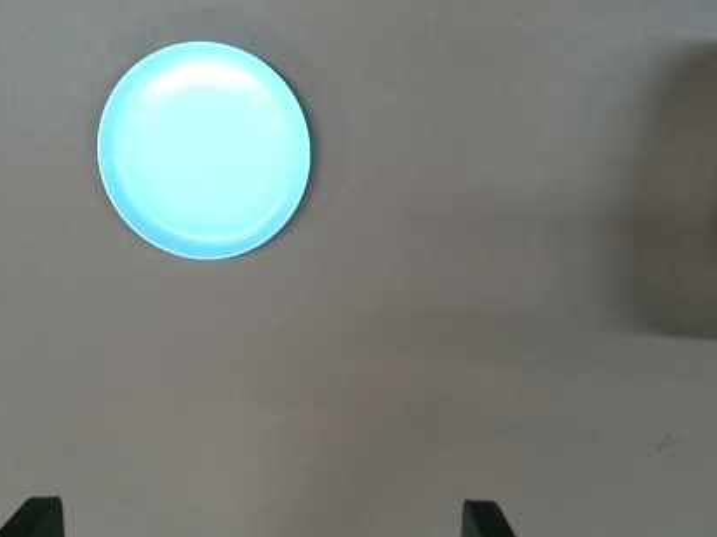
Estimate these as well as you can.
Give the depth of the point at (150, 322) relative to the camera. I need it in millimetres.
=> 625 millimetres.
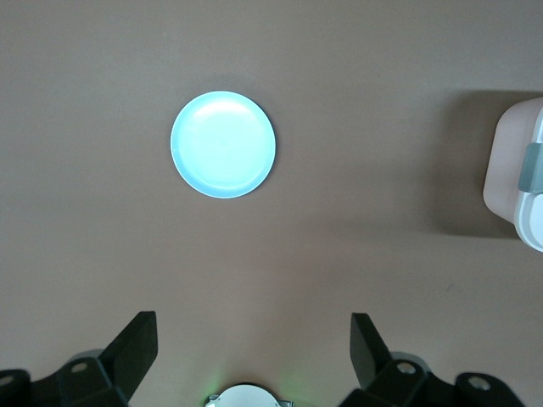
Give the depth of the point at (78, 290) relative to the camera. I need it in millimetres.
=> 684 millimetres.
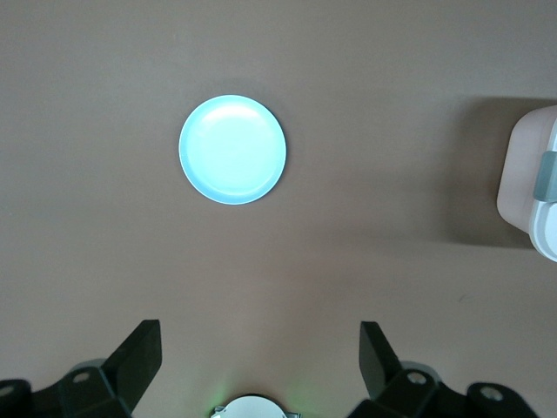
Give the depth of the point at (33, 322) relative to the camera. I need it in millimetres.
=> 706 millimetres.
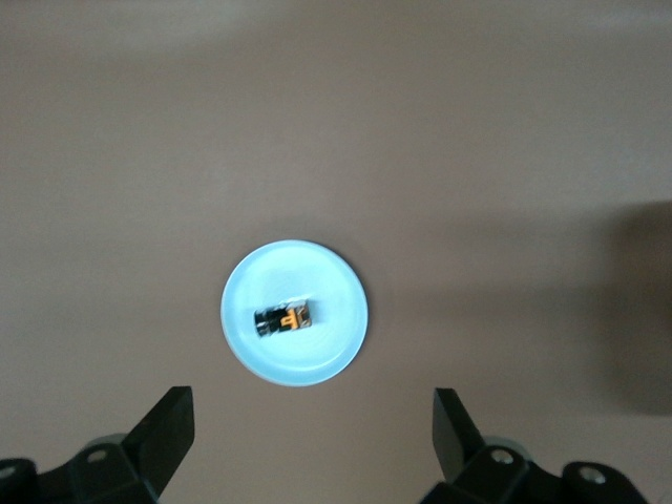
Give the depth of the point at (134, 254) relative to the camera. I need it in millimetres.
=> 542 millimetres.
